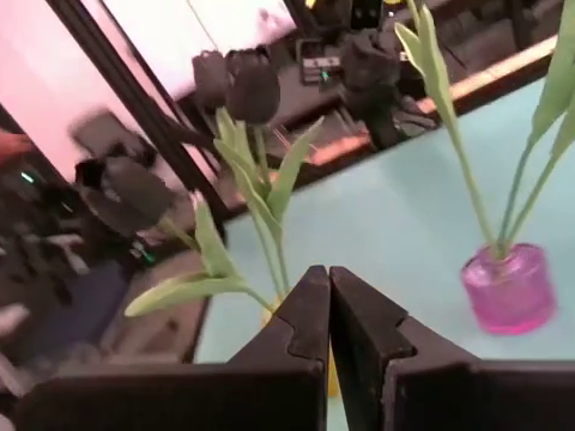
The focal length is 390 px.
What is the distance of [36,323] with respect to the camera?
1700mm

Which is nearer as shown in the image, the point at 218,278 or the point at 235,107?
the point at 235,107

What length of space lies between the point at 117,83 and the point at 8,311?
45.99 inches

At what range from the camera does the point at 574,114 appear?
241 mm

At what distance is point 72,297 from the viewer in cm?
176.1

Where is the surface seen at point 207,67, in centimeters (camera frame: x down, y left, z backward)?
(-11.9, 6.4, -31.4)

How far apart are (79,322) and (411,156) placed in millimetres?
1439

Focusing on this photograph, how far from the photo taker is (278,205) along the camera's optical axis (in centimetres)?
28.4

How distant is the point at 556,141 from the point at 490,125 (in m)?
0.393

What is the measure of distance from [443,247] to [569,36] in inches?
10.26

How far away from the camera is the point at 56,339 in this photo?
4.937 feet

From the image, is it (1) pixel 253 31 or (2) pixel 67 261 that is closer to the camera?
(2) pixel 67 261

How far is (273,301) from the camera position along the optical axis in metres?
0.546

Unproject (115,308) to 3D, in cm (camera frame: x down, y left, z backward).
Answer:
(37.8, 69.9, -158.9)

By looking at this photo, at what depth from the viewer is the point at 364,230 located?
56.6 centimetres

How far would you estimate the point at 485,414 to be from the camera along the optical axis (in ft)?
0.116

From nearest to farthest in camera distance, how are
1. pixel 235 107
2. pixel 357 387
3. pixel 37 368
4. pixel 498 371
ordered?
pixel 498 371 → pixel 357 387 → pixel 235 107 → pixel 37 368

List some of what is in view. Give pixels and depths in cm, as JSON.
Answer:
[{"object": "purple vase", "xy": [508, 287], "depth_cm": 31.4}]
